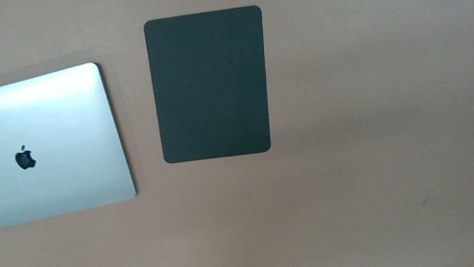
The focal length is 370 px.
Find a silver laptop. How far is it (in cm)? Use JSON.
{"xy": [24, 151], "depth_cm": 56.6}
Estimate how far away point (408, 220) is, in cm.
60.2
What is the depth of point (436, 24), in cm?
51.1
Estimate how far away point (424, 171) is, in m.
0.58
